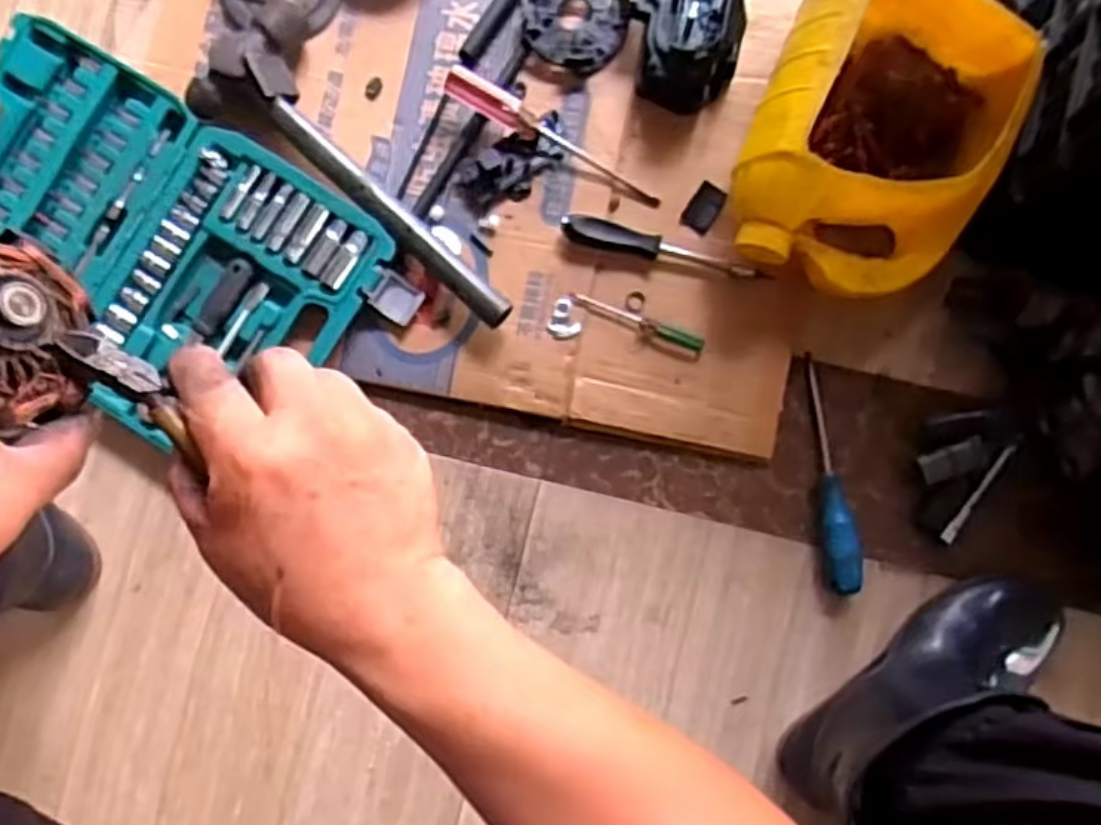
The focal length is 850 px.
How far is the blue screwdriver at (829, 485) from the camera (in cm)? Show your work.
Edges: (809, 355), (839, 598)
Real size across the line of sight ≈ 19.9 cm
Size in the image = √((839 − 809)² + (598 − 355)²) = 245 px
Depth = focal length × real size / size in the image = 850 × 19.9 / 245 = 69.0 cm
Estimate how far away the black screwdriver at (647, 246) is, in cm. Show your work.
Edges: (560, 224), (756, 272)
Real size across the line of sight ≈ 16.3 cm
Size in the image = √((756 − 560)² + (272 − 224)²) = 202 px
Depth = focal length × real size / size in the image = 850 × 16.3 / 202 = 68.6 cm
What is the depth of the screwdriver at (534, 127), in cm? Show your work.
Edges: (445, 78), (658, 198)
Real size across the line of sight ≈ 20.1 cm
Size in the image = √((658 − 445)² + (198 − 78)²) = 244 px
Depth = focal length × real size / size in the image = 850 × 20.1 / 244 = 70.0 cm
